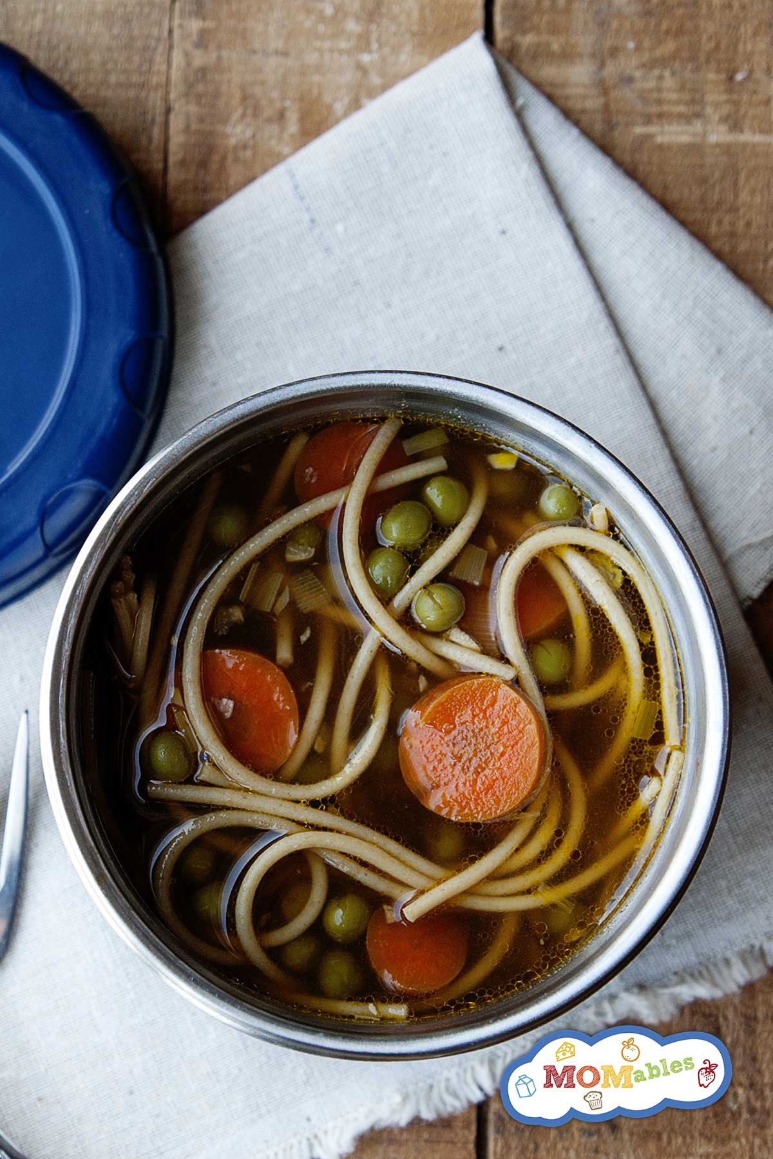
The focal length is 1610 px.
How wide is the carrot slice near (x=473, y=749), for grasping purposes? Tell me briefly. To grasp the carrot slice near (x=473, y=749), the gripper must open about 0.9 in.
